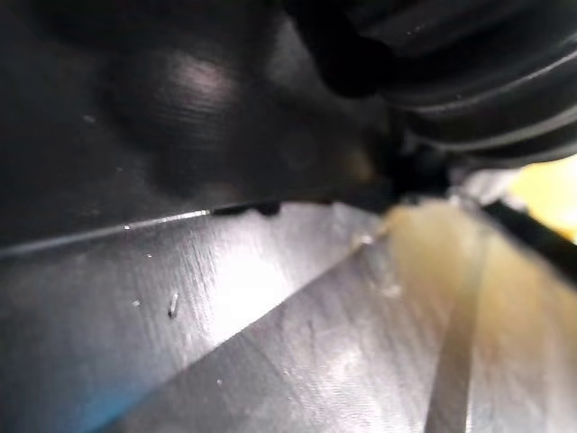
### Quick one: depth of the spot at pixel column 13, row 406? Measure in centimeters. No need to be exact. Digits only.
7

